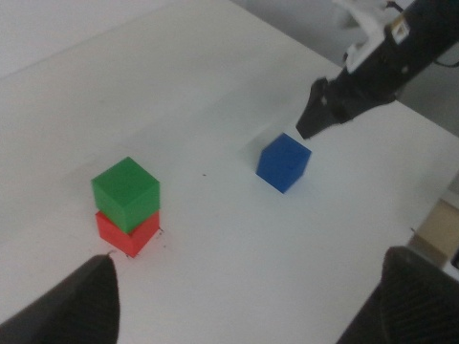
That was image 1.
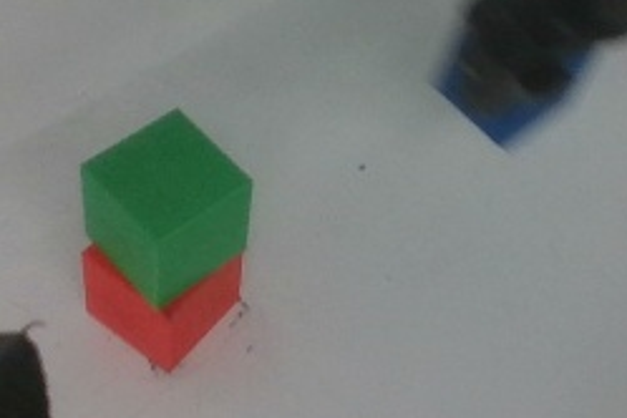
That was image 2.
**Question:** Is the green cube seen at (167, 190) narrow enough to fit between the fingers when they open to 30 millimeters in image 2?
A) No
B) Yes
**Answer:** A

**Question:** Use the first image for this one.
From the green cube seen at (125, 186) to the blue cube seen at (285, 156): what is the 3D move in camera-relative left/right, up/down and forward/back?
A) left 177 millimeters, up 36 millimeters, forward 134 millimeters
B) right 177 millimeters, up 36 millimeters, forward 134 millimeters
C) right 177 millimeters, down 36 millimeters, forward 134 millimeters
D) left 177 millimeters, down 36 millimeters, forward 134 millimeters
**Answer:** B

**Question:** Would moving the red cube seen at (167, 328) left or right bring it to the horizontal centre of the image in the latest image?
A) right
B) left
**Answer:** A

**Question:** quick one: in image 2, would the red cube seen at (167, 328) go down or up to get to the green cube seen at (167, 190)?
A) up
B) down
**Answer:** A

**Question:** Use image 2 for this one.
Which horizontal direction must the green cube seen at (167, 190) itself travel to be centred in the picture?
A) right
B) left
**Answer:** A

